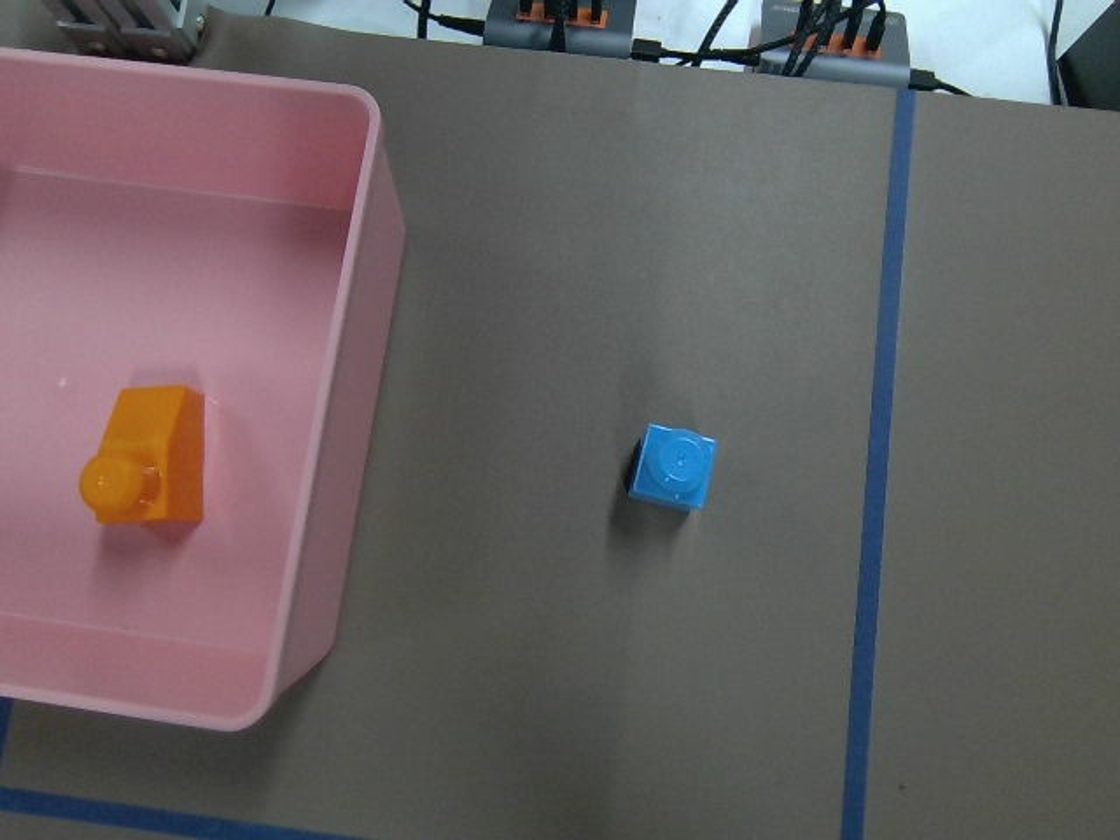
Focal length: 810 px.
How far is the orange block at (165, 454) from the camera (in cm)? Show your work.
Actual span: about 4.7 cm
Endpoints: (98, 454), (203, 454)
Span in the image = 203 - 98 = 105 px
Depth = focal length * actual span / span in the image = 810 * 4.7 / 105 = 36.3 cm
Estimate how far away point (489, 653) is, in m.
0.376
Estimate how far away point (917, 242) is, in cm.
41.2
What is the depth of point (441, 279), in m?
0.410
